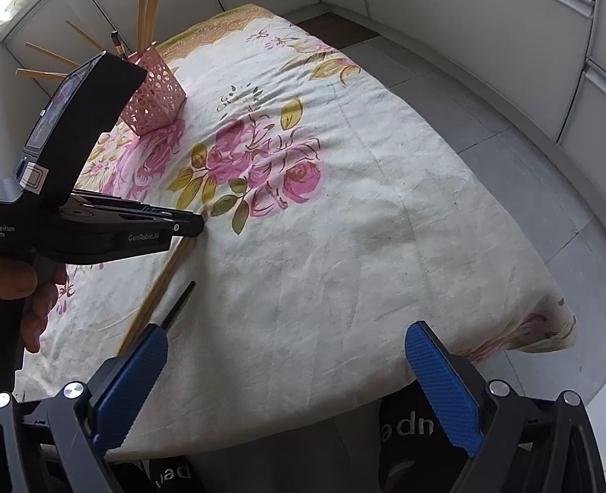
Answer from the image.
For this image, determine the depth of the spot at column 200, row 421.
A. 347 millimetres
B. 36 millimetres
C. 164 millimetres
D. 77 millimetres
C
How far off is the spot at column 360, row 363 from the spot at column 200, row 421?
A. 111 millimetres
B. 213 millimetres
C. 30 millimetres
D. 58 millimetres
A
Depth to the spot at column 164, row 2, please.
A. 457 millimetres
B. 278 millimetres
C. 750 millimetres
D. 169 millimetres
C
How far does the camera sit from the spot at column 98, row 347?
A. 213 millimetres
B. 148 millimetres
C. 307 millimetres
A
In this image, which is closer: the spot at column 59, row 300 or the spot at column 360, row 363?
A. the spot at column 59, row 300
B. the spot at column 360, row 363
B
